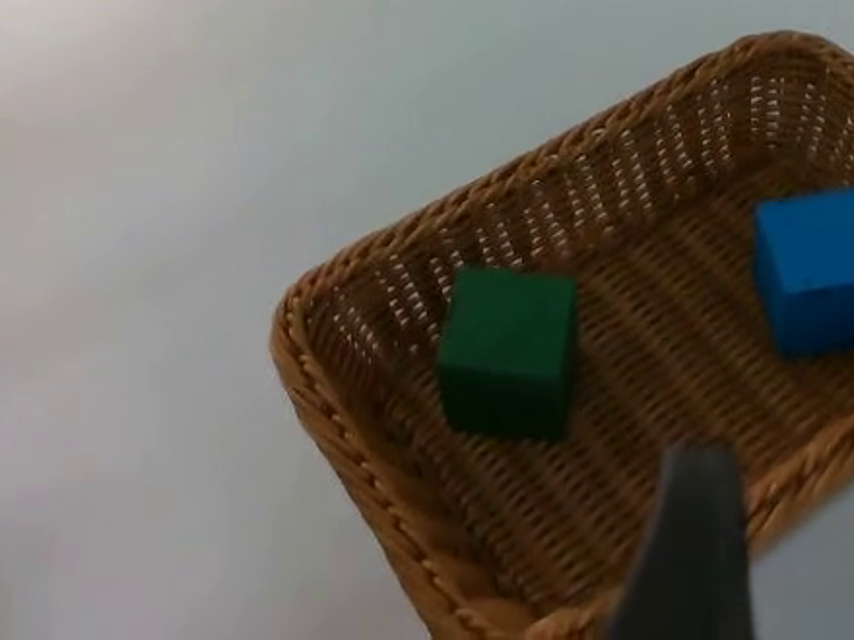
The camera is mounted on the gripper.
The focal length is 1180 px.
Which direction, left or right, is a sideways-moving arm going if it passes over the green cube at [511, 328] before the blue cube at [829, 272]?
right
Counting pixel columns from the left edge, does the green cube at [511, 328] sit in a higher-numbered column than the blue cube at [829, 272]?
no
